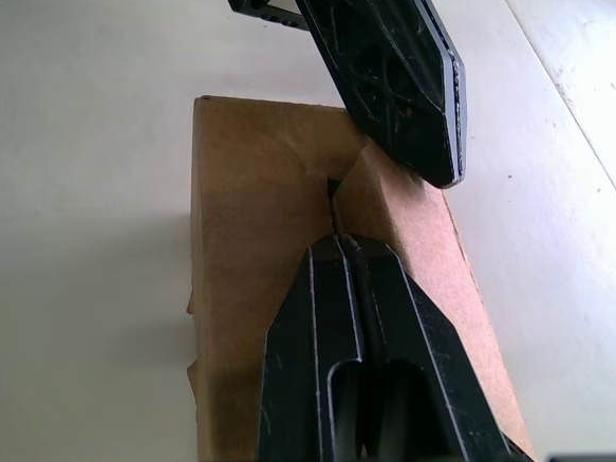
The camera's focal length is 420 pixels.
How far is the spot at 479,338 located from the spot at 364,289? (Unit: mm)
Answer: 44 mm
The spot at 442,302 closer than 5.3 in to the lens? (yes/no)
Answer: Yes
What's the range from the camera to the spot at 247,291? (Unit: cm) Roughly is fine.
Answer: 9 cm
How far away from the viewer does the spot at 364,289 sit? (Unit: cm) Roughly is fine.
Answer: 7 cm
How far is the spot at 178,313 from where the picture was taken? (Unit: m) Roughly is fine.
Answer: 0.14 m
